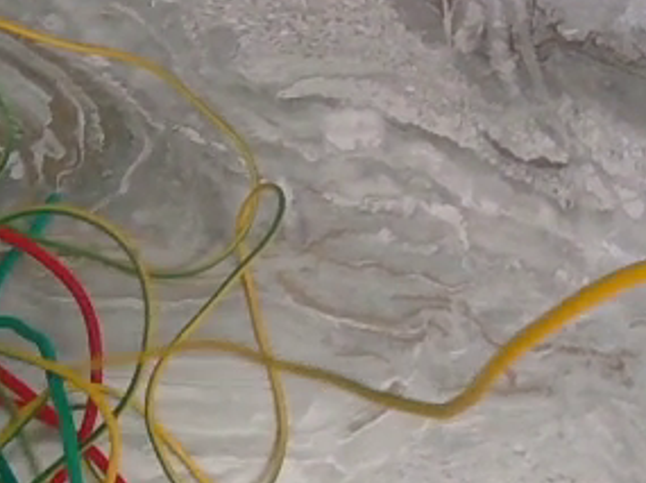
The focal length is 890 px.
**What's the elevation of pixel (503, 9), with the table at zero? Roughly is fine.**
approx. 0 millimeters

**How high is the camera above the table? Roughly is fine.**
approx. 232 millimeters

